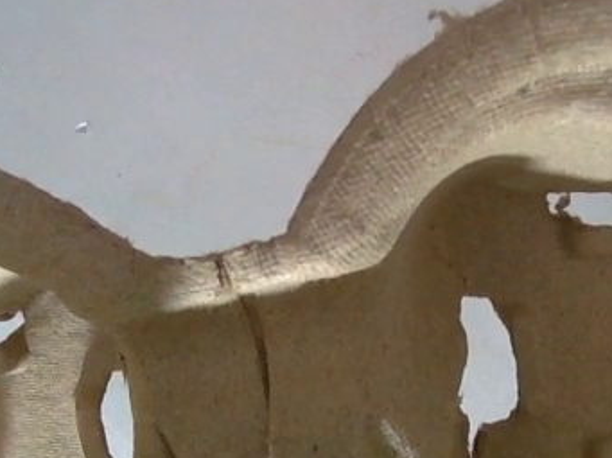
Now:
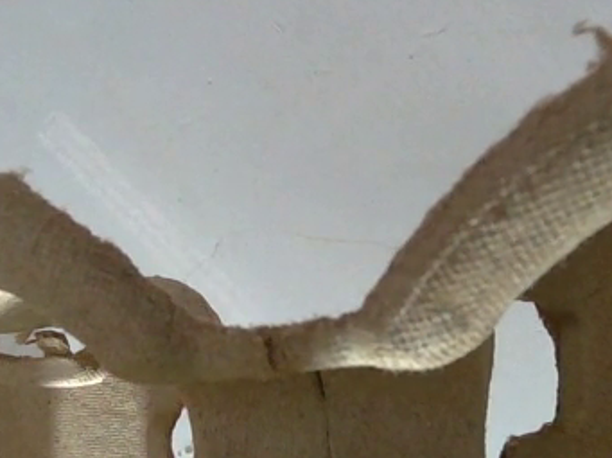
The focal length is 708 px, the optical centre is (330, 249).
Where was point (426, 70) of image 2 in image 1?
hidden
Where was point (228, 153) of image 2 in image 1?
hidden
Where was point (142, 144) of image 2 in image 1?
hidden
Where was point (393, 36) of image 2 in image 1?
hidden
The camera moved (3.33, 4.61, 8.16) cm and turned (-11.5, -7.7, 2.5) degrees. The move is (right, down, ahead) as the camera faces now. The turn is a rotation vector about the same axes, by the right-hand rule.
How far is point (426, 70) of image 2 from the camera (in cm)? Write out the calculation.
In image 1: hidden, so can't triangulate
Estimated depth ~ 22.8 cm
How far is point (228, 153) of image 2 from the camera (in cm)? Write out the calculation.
In image 1: hidden, so can't triangulate
Estimated depth ~ 24.4 cm
